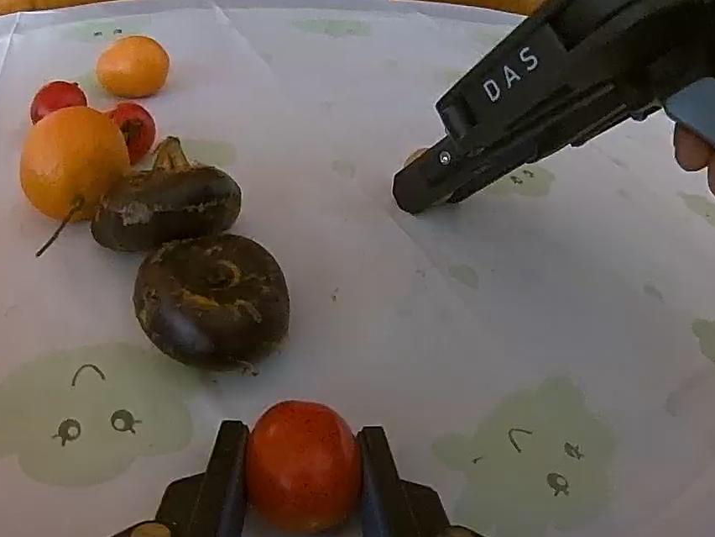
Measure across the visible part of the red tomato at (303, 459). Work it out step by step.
True size ~ 2.9 cm
Endpoints: (303, 401), (303, 534)
Apparent size = 534 - 401 = 133 px
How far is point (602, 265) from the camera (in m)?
0.207
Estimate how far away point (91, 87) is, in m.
0.253
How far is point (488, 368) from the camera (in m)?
0.156
